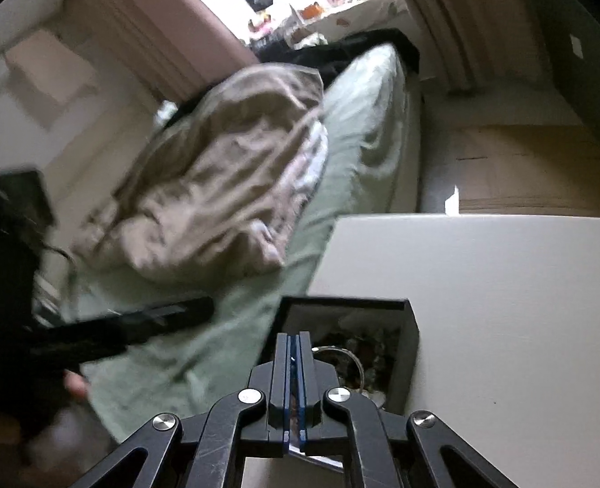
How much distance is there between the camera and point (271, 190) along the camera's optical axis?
428mm

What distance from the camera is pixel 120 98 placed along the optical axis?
173.5 centimetres

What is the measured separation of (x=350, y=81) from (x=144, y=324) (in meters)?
0.821

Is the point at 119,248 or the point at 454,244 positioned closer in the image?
the point at 454,244

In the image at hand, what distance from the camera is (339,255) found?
29.9 cm

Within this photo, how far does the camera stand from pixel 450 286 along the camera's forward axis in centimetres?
20.8

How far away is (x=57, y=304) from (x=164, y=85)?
5.977 feet

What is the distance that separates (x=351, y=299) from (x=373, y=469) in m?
0.144

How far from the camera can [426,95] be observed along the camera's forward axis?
1.295m

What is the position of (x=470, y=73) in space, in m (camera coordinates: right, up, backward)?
(0.853, 0.877, -0.998)

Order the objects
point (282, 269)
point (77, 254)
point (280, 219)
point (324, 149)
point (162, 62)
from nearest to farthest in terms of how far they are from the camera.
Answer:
point (282, 269) < point (280, 219) < point (324, 149) < point (77, 254) < point (162, 62)

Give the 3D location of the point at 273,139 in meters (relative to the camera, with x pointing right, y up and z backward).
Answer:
(-0.049, 0.198, -0.499)

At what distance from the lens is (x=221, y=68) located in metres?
1.554

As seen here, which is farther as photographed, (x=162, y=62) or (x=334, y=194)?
(x=162, y=62)

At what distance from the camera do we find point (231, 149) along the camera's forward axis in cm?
50.4

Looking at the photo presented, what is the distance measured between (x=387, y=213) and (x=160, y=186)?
0.607 meters

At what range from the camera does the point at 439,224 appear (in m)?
0.253

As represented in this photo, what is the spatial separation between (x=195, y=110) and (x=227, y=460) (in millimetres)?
821

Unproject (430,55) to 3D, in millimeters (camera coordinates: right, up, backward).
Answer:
(652, 958, -1033)

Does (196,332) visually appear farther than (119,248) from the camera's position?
No

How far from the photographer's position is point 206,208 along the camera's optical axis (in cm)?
41.1

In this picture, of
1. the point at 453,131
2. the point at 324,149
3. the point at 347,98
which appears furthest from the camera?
the point at 453,131

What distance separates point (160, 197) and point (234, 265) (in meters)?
0.455
